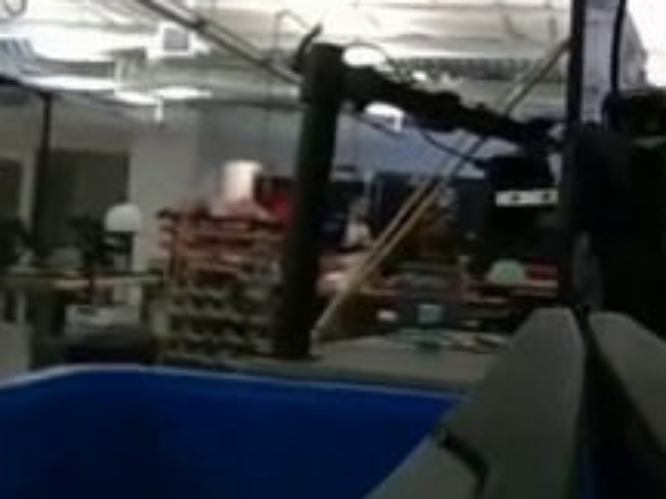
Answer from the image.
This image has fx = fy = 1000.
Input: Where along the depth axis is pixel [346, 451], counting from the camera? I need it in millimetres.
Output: 628
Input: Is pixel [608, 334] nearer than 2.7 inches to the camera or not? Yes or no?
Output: No.
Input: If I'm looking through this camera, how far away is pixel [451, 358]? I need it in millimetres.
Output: 1296
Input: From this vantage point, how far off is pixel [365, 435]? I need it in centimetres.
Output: 63
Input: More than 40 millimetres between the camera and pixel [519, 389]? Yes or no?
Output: Yes.
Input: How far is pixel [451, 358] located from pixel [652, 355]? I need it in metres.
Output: 1.22
